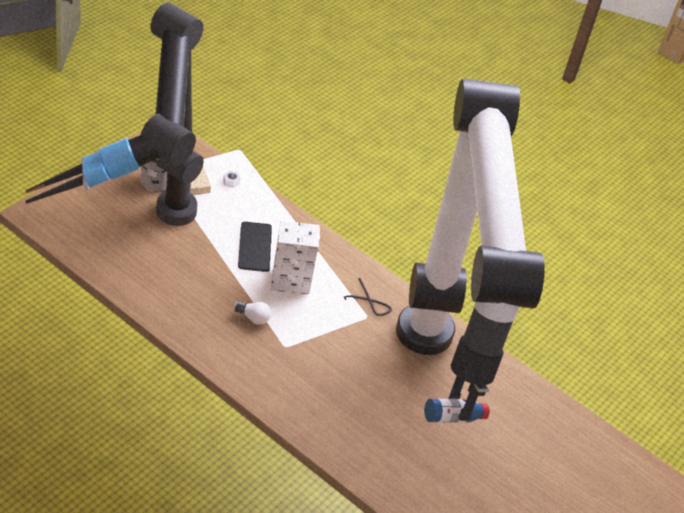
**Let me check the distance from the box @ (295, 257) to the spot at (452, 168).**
Approximately 0.5 m.

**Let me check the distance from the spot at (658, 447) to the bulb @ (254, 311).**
Approximately 1.5 m.

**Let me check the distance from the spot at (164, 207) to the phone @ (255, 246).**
Approximately 0.2 m.

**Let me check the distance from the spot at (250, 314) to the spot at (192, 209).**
Approximately 0.3 m.

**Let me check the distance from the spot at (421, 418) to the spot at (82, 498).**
Approximately 1.1 m.

